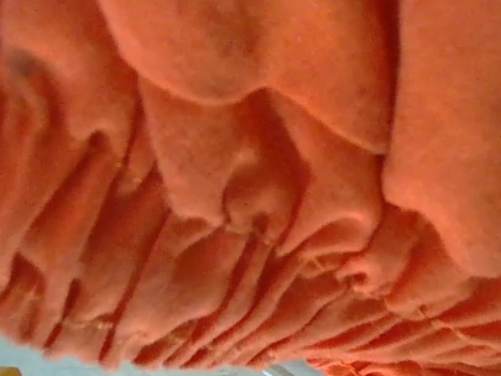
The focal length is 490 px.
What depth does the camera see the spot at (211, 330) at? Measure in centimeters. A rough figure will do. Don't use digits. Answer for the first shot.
Eight centimetres

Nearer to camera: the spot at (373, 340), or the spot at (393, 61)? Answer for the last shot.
The spot at (393, 61)

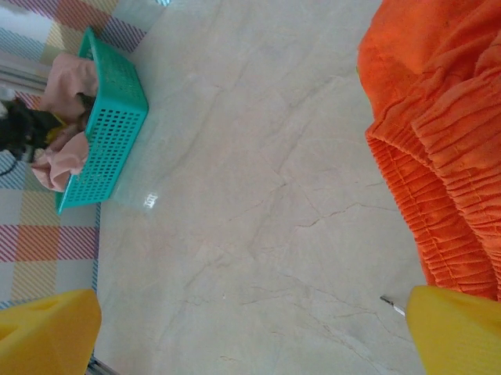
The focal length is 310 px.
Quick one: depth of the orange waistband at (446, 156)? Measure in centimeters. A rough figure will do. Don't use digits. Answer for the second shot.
Twelve centimetres

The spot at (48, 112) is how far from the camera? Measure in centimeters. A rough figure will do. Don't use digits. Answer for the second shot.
Fifty-seven centimetres

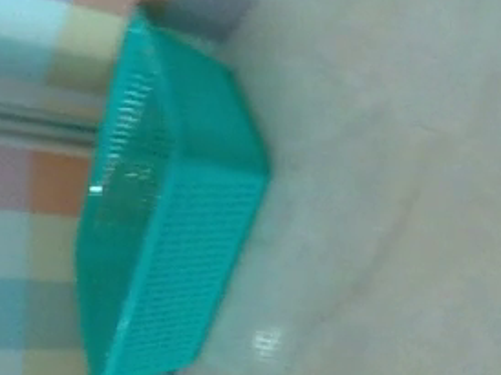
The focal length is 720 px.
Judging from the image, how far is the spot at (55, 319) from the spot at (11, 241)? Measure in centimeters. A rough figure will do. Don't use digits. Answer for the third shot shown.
Eleven centimetres

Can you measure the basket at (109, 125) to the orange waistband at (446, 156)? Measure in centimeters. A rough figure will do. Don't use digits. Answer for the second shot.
Fifty-eight centimetres

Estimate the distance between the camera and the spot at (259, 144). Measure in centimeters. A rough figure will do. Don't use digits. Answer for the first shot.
Seven centimetres

